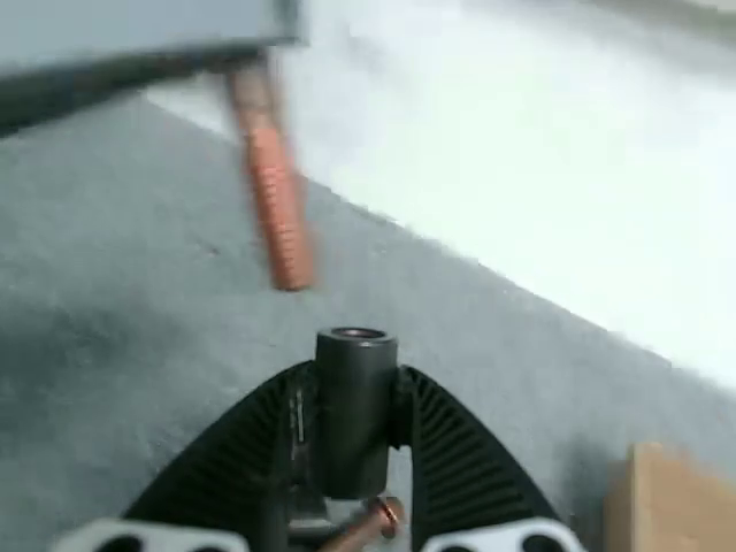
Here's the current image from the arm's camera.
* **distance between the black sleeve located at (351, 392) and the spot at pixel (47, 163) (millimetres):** 470
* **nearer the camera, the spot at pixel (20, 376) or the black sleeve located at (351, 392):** black sleeve located at (351, 392)
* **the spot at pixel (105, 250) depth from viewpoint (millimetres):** 372
